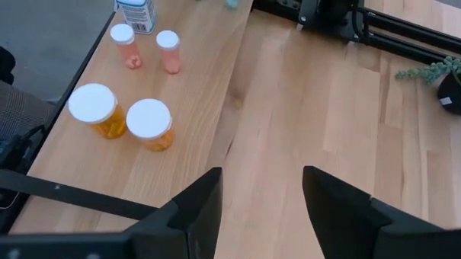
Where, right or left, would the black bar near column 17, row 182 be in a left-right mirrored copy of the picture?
right

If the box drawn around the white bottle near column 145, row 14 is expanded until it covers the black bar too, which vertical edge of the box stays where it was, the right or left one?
right

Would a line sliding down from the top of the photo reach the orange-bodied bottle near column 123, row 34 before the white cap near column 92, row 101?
yes

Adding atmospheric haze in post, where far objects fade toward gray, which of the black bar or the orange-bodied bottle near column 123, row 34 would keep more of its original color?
the black bar

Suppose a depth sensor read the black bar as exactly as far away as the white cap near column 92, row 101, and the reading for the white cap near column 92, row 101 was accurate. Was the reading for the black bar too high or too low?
too high

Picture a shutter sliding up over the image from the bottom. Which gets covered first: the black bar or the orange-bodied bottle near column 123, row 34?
the black bar

